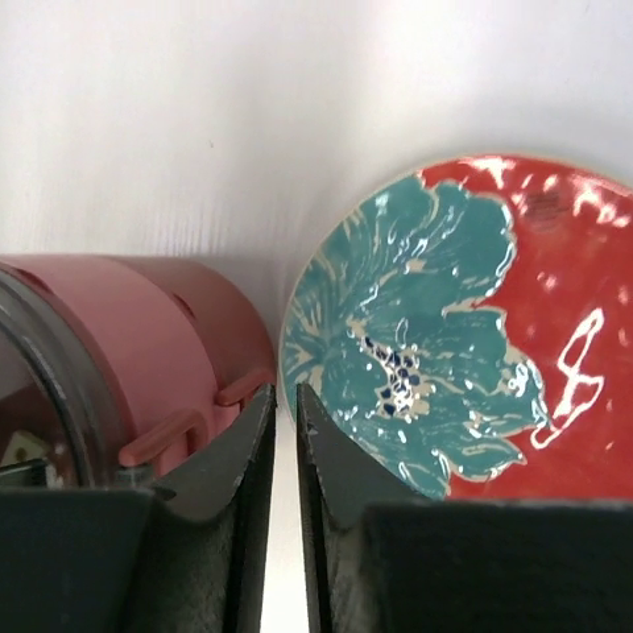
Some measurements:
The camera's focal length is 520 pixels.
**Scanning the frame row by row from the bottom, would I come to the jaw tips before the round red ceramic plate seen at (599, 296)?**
Yes.

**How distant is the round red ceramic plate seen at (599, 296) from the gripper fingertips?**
The gap is 18.7 cm.

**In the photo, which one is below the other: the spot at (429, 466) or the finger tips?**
The spot at (429, 466) appears below the finger tips in the photo.

